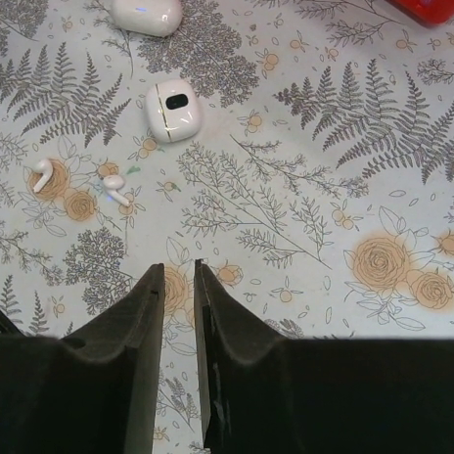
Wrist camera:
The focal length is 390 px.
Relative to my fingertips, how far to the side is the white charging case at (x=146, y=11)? Left: 1.3 in.
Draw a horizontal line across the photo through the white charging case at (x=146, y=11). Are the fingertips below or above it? Below.
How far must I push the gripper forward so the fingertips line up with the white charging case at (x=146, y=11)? About 11.1 in.
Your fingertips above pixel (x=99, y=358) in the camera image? Yes.
